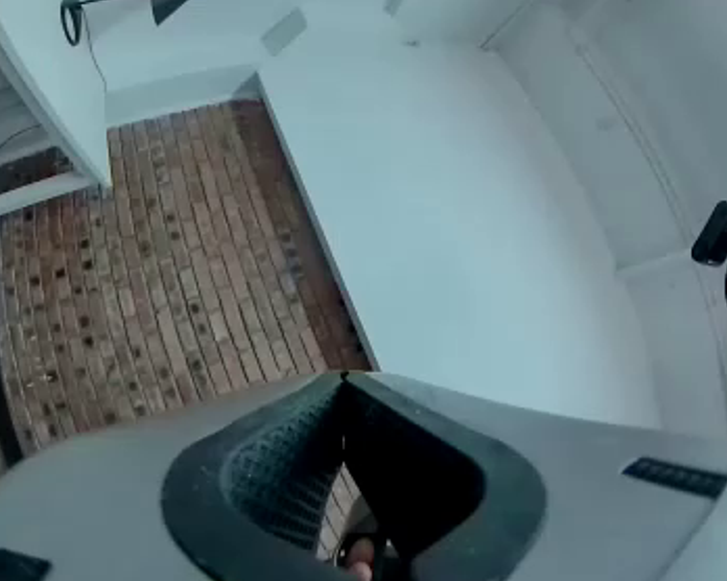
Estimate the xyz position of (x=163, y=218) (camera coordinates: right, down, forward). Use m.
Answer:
(-0.715, -0.235, 0.979)

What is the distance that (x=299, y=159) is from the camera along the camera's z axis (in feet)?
3.45

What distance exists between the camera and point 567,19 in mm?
1167

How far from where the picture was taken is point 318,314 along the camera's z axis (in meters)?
1.14

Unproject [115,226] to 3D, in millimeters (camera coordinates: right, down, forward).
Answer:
(-876, -190, 910)

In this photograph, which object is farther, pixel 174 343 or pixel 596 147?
pixel 596 147

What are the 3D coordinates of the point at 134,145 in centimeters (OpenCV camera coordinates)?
(-89.7, -53.3, 95.4)

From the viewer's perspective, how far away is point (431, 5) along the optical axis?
3.602 feet

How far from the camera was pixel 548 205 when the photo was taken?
1.47m

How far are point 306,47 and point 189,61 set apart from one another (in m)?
0.48

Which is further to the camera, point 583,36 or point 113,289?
point 583,36

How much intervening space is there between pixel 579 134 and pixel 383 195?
129.9cm

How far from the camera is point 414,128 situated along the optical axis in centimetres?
125.1

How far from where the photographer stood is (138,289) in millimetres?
925

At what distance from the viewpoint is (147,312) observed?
930mm

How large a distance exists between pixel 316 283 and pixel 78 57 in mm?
1079

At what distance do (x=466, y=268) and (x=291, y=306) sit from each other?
0.69 meters

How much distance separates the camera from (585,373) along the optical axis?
1.41 m

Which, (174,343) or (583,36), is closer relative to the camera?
(174,343)

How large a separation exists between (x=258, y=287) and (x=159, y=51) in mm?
1009

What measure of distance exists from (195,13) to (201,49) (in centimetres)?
16.2
